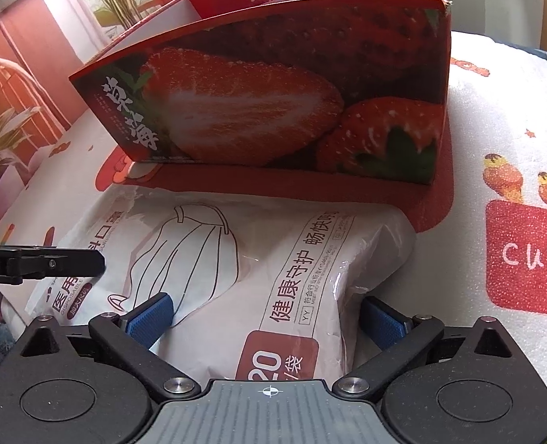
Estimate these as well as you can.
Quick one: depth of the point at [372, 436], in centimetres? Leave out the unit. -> 4.4
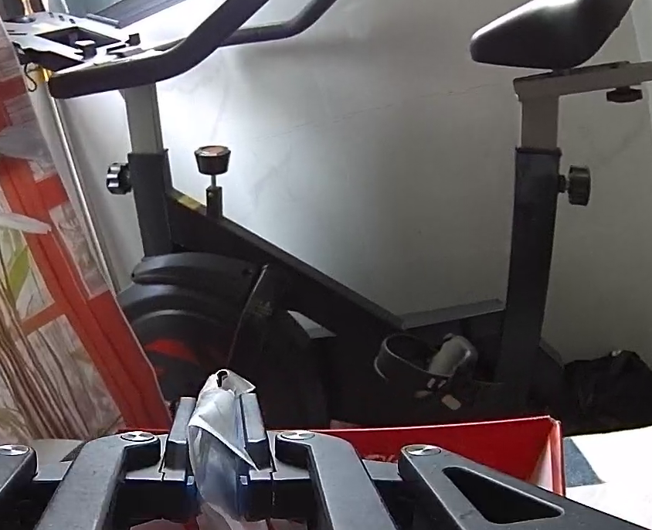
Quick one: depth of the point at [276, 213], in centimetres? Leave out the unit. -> 114.7
